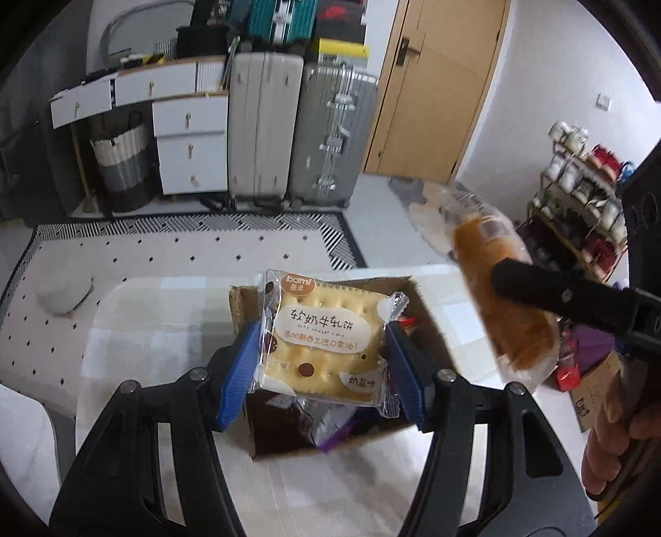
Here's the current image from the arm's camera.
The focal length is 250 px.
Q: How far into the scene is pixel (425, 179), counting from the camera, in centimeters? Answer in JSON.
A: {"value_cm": 204.9}
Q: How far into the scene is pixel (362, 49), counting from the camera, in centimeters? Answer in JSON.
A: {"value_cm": 91.1}
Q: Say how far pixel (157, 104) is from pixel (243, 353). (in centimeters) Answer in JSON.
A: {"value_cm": 121.4}
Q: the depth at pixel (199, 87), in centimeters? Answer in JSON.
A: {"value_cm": 81.8}
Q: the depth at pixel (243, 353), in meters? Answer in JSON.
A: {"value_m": 0.089}
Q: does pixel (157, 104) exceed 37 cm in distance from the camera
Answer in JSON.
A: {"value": true}
